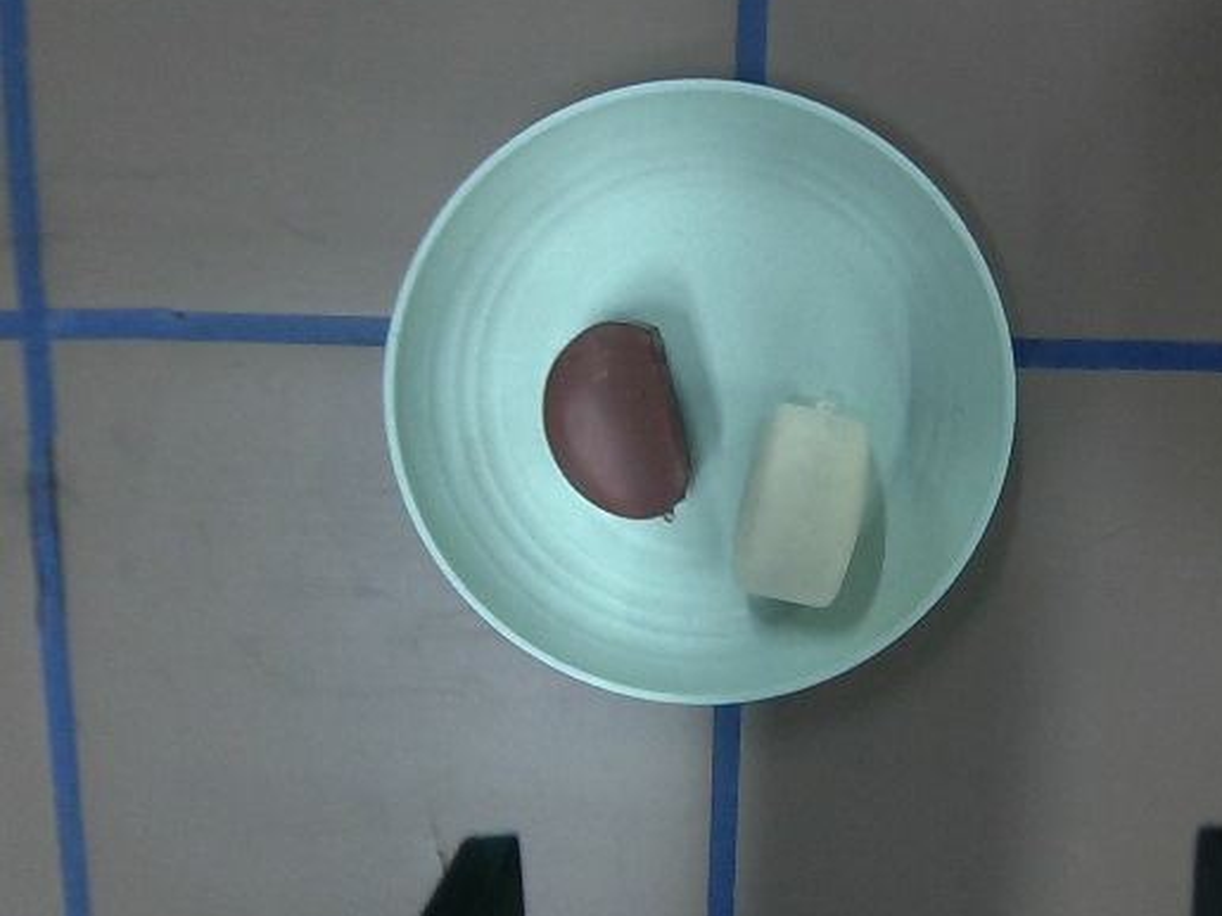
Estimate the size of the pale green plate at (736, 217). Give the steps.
True size ≈ 19.9 cm
Opposite edges: (385, 391), (1012, 391)
Size in pixels = 1012 - 385 = 627 px
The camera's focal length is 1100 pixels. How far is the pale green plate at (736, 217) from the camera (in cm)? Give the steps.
Distance = focal length × true size / size in pixels = 1100 × 19.9 / 627 = 34.9 cm
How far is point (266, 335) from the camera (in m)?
0.373
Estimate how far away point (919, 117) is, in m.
0.356
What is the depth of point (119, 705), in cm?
39.8
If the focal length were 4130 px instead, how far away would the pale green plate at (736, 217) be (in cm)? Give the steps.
Distance = focal length × true size / size in pixels = 4130 × 19.9 / 627 = 131.1 cm
